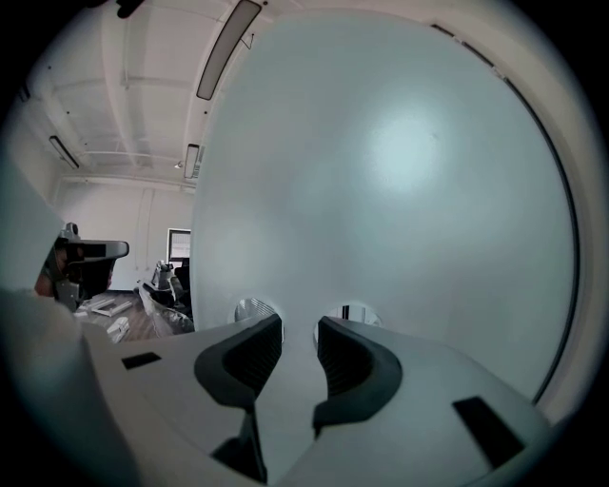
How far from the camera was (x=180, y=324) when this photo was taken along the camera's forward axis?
2.455ft
